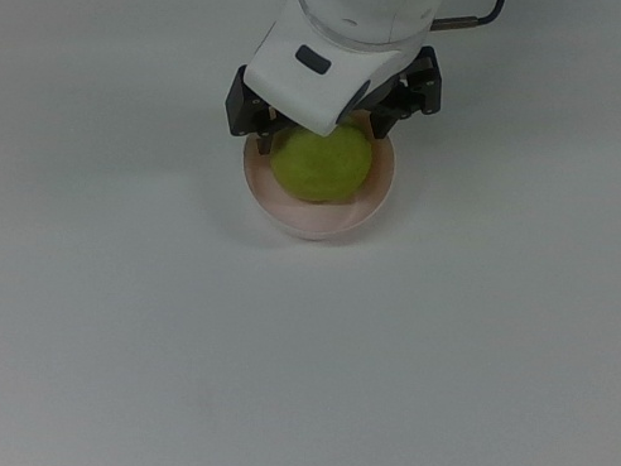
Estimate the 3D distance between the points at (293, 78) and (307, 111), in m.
0.021
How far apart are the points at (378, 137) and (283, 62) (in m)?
0.220
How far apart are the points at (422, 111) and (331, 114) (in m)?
0.186
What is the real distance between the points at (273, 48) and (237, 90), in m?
0.123
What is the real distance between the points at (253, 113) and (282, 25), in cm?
12.7
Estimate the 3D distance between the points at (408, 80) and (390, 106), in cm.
2.7
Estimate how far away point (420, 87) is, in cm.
79.2
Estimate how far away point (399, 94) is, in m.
0.834
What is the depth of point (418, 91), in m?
0.802
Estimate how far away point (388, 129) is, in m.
0.853
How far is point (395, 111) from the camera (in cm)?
82.3
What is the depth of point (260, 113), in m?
0.818
